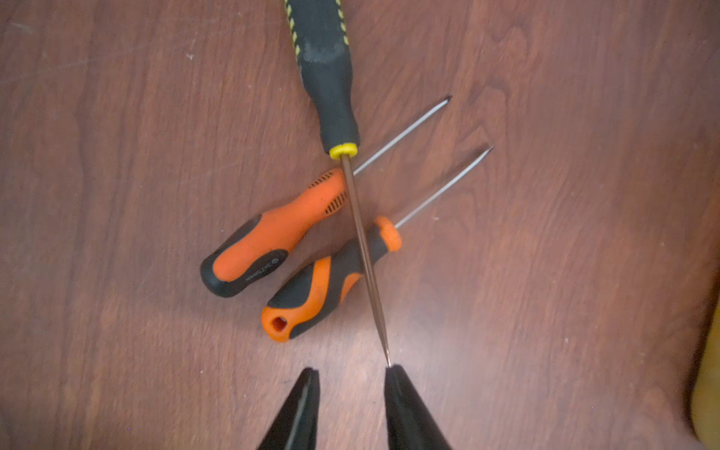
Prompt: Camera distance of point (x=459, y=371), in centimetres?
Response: 15.5 cm

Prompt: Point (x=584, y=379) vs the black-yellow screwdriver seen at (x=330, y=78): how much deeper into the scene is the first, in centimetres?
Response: 5.2 cm

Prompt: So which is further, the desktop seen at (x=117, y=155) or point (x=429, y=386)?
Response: point (x=429, y=386)

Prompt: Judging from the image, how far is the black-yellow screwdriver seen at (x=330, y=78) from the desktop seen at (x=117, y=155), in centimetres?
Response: 11.5 cm

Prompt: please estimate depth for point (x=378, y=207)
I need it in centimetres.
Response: 14.2 cm

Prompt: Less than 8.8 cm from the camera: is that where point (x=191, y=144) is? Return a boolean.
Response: false

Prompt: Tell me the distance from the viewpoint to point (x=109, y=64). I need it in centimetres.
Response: 12.6 cm

